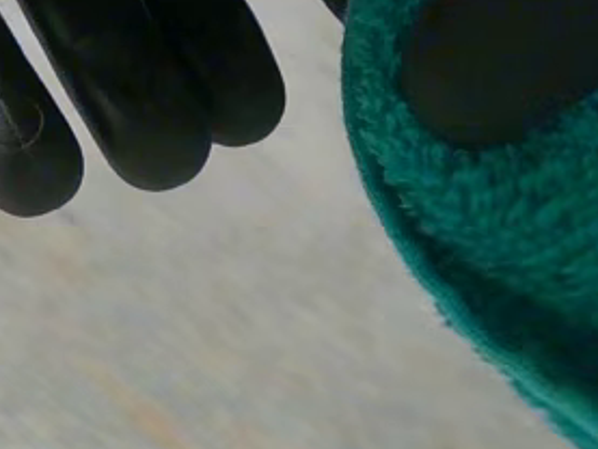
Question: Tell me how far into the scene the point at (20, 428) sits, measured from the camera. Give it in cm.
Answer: 60.9 cm.

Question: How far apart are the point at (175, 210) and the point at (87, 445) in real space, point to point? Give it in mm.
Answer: 177 mm.

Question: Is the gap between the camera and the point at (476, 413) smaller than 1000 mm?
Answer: Yep.

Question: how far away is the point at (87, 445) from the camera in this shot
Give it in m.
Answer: 0.591 m.

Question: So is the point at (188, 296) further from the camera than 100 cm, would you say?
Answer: Nope.

